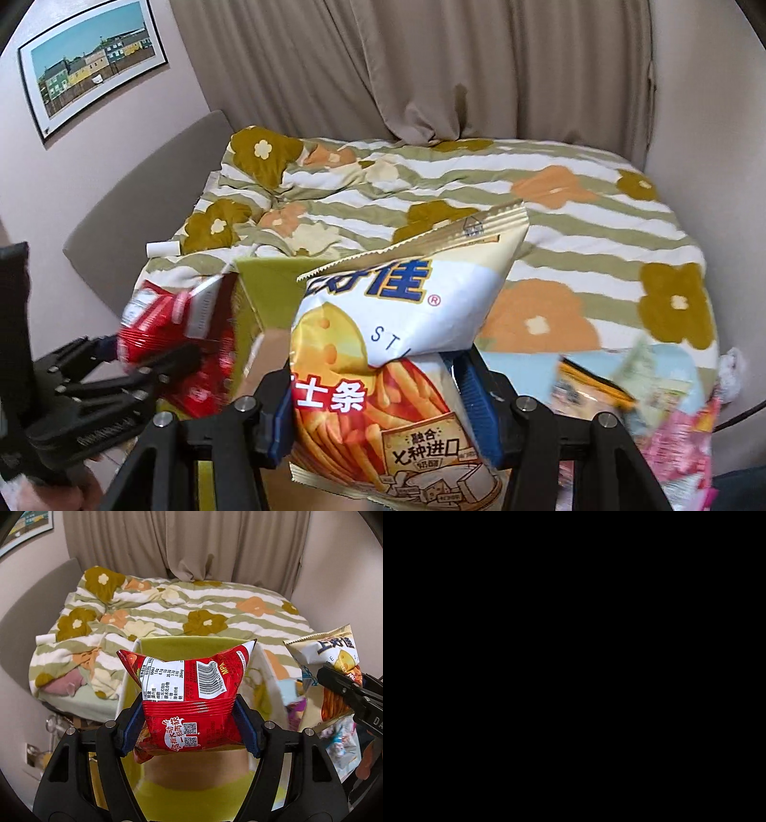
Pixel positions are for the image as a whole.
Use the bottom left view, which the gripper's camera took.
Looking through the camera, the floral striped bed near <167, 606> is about 31.8 inches away.
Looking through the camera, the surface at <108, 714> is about 20.0 inches away.
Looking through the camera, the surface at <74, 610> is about 24.9 inches away.
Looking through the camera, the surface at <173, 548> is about 32.3 inches away.
